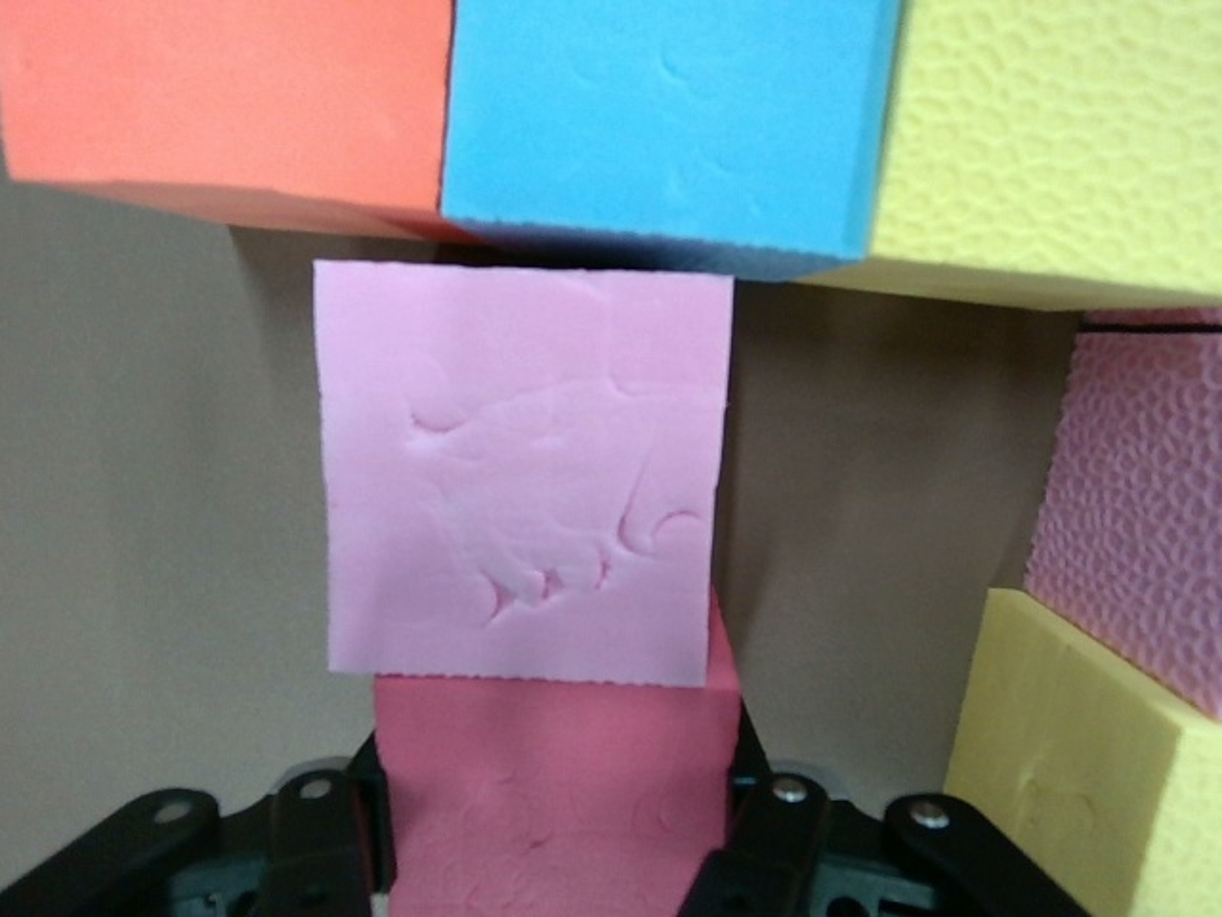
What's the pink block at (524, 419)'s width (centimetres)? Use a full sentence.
To grasp the pink block at (524, 419), the gripper must open about 5 centimetres.
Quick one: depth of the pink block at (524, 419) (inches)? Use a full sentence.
The pink block at (524, 419) lies at roughly 4 inches from the camera.
